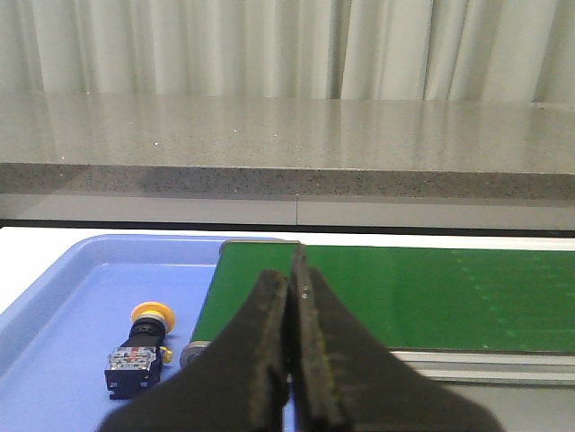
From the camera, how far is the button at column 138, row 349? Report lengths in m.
roughly 0.348 meters
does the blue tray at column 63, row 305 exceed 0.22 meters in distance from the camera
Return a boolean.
true
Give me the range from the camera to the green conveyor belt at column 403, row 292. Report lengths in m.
roughly 0.366 meters
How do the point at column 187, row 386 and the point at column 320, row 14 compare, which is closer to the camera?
the point at column 187, row 386
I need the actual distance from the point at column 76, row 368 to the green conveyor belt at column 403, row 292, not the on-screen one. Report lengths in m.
roughly 0.278 meters
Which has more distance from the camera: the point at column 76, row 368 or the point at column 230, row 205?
the point at column 230, row 205
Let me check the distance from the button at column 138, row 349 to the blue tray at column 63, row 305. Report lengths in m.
roughly 0.148 meters
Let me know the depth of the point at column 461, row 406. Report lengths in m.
roughly 0.062 meters
